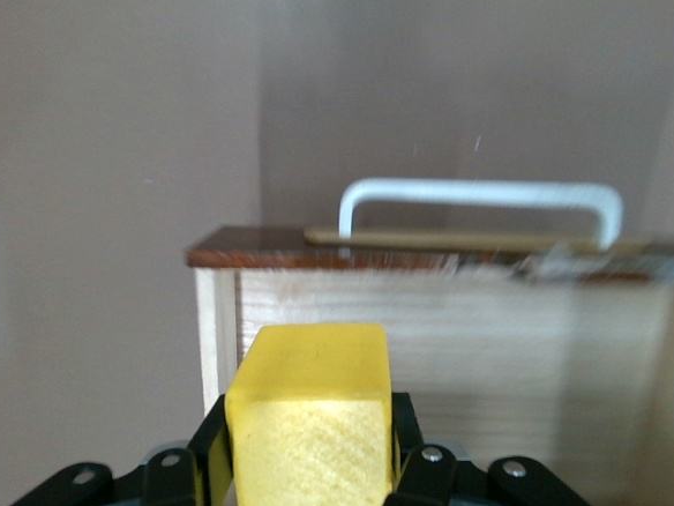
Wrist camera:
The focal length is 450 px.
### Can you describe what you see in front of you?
A yellow block is between the black fingers of my gripper. Behind it is a pale wooden piece with a dark brown top edge, and a white handle-shaped bar rises above it. The background is a plain grey surface.

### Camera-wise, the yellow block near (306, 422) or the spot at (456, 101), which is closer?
The yellow block near (306, 422)

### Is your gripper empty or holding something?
Holding something

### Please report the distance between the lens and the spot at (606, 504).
About 362mm

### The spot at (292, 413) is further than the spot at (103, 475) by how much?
About 25mm

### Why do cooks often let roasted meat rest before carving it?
Resting helps the meat hold on to more of its juices when it is cut.

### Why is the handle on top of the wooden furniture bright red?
It isn't red; it's white or pale.

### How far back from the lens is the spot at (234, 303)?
About 311mm

